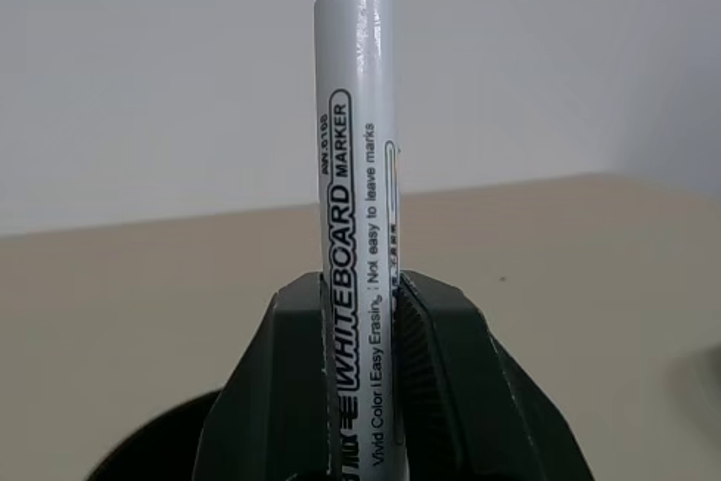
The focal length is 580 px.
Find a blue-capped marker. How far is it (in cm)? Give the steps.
Position in the image: (354, 180)
Opposite edges: (323, 272), (398, 269)
Apparent size = √((398 - 323)² + (272 - 269)²) = 75 px
Actual size ≈ 1.2 cm
Depth = focal length × actual size / apparent size = 580 × 1.2 / 75 = 9.3 cm
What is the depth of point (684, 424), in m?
0.30
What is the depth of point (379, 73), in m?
0.09
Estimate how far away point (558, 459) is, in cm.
6.1
